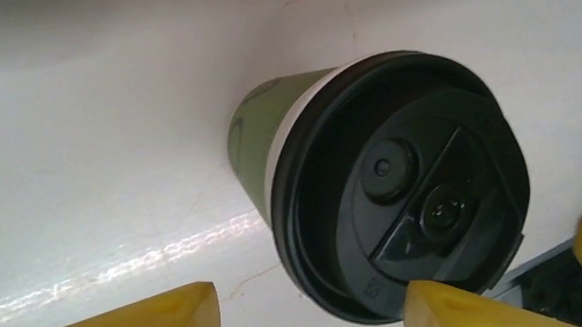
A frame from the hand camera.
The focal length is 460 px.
Would going 3 cm forward take the gripper's fingertips beyond the black lid at pixel (402, 181)? Return a boolean.
Answer:
False
Determine whether the black lid at pixel (402, 181) must be displaced right or left in the image frame to align with the gripper.
Answer:
Left
